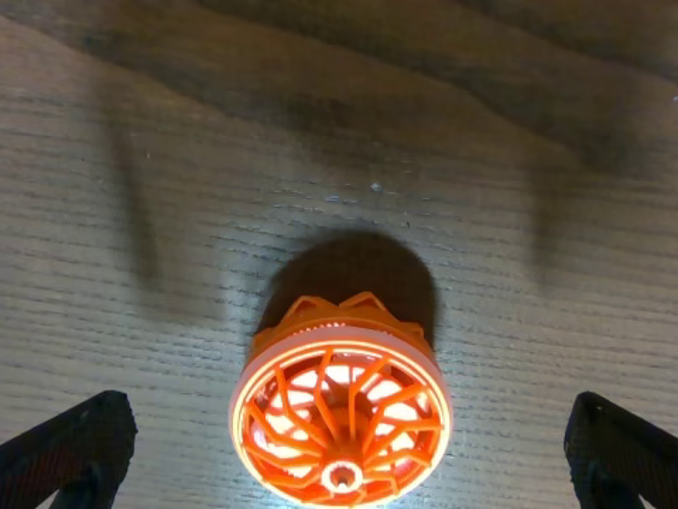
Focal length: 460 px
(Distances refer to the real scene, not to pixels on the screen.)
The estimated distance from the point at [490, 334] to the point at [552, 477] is 60 mm.
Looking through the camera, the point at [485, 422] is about 137 mm away.
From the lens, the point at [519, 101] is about 104 mm away.
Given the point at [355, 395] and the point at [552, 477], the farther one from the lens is the point at [552, 477].
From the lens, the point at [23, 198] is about 109 mm away.
